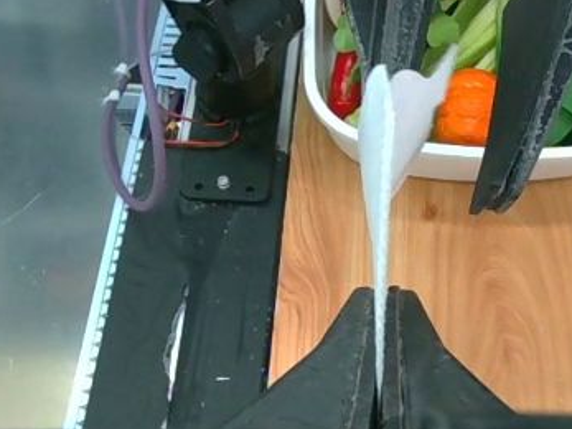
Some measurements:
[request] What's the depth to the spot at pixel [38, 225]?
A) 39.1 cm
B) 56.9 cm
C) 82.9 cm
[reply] B)
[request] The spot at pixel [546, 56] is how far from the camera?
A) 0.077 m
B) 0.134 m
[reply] B)
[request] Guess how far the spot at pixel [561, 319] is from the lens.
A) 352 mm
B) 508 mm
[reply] B)
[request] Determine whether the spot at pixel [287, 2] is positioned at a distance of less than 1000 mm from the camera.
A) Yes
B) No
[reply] A)
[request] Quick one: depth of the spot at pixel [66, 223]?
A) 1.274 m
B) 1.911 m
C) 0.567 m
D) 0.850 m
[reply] C)
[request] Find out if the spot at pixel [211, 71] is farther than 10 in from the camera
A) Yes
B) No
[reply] A)
